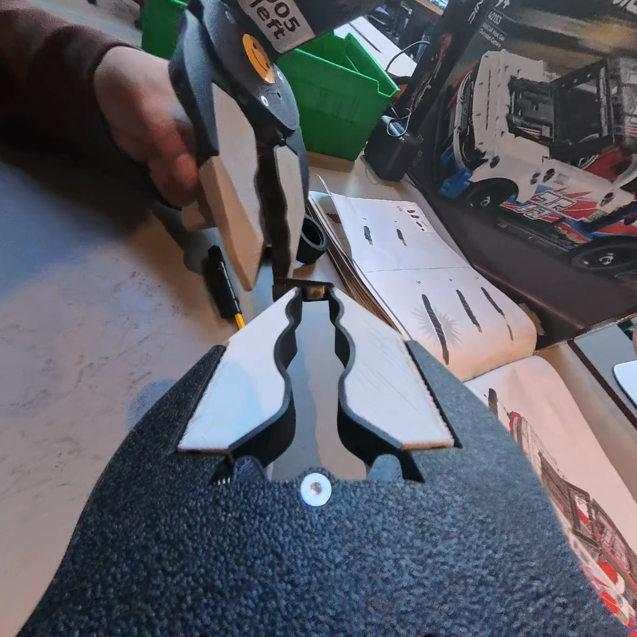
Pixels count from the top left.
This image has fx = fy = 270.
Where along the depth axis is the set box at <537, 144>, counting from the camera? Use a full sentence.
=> The image puts the set box at <537, 144> at a depth of 0.298 m.
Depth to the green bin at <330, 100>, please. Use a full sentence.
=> The camera sees the green bin at <330, 100> at a depth of 0.336 m.
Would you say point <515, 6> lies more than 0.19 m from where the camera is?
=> yes
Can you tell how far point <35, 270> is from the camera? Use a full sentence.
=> The distance between the camera and point <35, 270> comes out to 0.176 m.
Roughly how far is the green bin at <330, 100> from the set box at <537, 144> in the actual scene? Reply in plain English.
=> Straight-line distance, the green bin at <330, 100> to the set box at <537, 144>: 0.246 m.
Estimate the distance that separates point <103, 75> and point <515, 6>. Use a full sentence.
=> The real-world distance between point <103, 75> and point <515, 6> is approximately 0.433 m.
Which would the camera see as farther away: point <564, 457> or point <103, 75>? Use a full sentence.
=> Ranking point <564, 457> and point <103, 75> by depth, the farther comes out as point <564, 457>.
